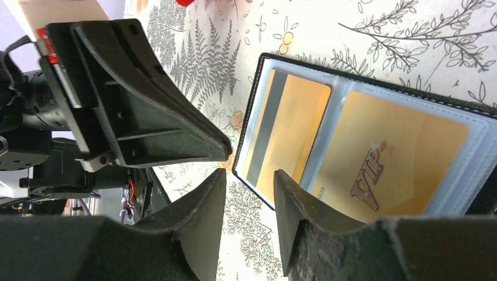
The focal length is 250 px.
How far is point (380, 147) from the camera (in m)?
0.12
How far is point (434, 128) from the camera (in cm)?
10.5
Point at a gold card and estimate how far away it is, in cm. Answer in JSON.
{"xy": [395, 143], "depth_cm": 11.5}
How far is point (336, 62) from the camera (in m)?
0.15
